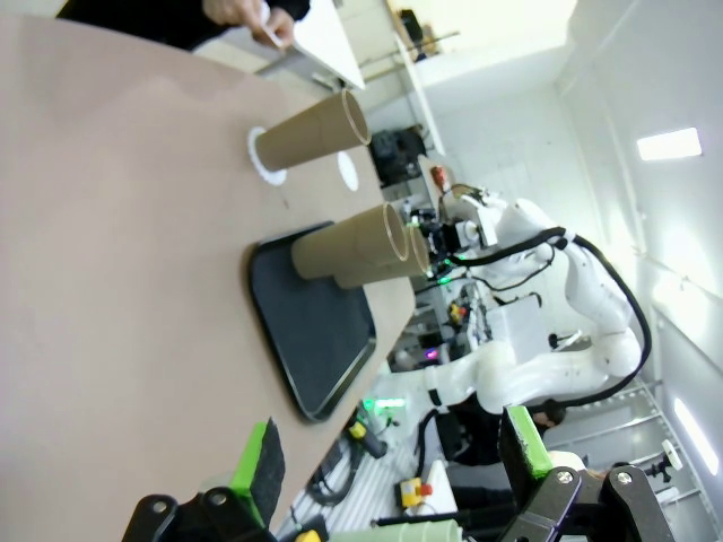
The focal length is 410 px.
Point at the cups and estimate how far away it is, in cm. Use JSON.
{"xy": [311, 129], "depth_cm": 55.0}
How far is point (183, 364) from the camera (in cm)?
36.9
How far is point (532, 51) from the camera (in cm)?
315.2
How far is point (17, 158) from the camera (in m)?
0.236
